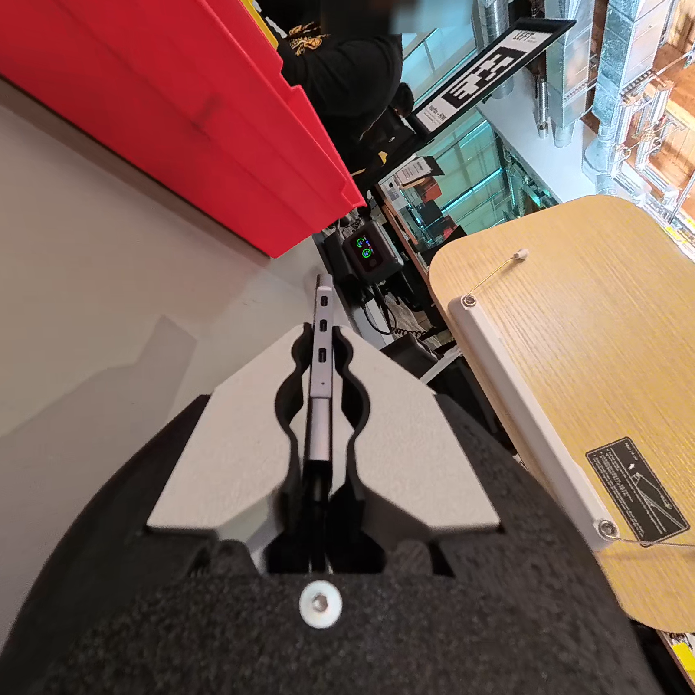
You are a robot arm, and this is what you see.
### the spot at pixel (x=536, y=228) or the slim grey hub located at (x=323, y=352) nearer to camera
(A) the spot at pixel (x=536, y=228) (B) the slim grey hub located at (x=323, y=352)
(B)

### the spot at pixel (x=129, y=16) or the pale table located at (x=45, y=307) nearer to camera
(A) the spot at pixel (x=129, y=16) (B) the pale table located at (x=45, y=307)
(B)

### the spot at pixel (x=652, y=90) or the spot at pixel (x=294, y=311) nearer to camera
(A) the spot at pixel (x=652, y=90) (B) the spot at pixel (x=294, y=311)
(B)

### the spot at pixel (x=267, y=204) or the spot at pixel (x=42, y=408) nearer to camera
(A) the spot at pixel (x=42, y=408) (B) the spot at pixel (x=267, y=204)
(A)

